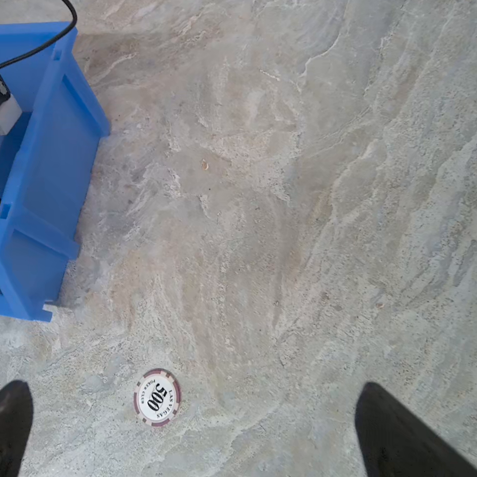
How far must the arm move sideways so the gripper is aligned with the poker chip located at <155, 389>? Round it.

Left: 3 centimeters

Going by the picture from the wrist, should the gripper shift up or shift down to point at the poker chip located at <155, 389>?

Down

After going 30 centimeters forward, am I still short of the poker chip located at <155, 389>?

Nope

